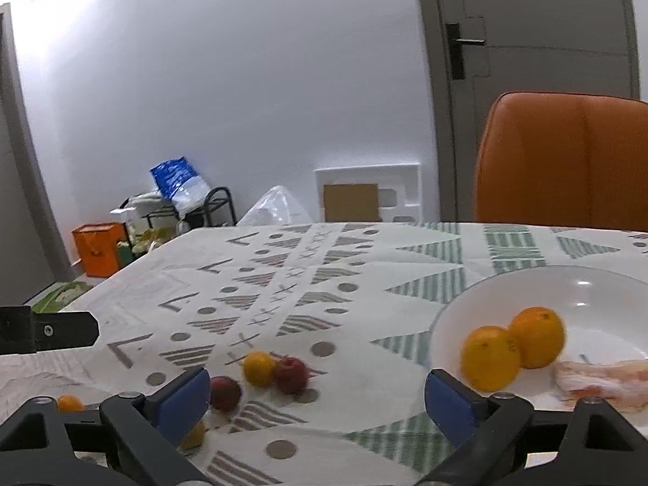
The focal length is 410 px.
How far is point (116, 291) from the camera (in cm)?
46.6
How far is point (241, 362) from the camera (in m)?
0.306
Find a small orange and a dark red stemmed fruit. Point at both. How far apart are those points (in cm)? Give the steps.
Small orange: pixel (63, 399), depth ~ 26.0 cm
Dark red stemmed fruit: pixel (292, 374), depth ~ 26.9 cm
Offset across the image ~ 17.9 cm
Depth offset = 26.9 - 26.0 = 0.9 cm
Distance = sqrt(offset across the image**2 + depth offset**2) = sqrt(17.9**2 + 0.9**2) = 17.9 cm
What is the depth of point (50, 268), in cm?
248.5
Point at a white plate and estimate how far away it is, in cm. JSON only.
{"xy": [616, 318], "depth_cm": 24.7}
